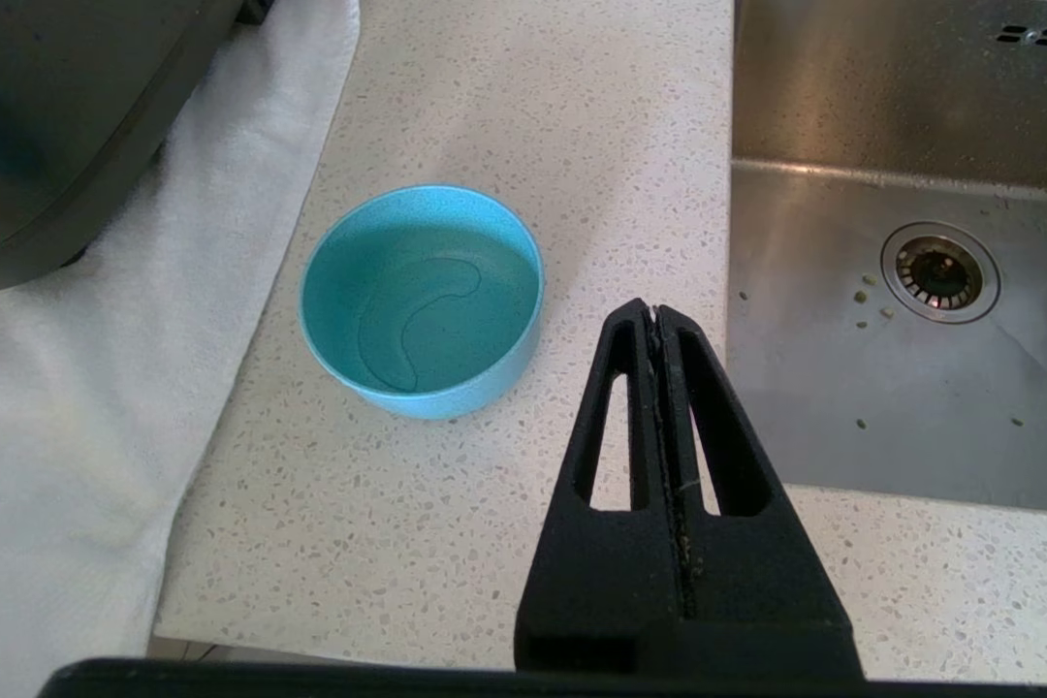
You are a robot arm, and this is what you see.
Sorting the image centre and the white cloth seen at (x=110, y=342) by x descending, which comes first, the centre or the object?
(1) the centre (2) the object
(1) the centre
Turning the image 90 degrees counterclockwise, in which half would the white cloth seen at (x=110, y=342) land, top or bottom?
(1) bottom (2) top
(1) bottom
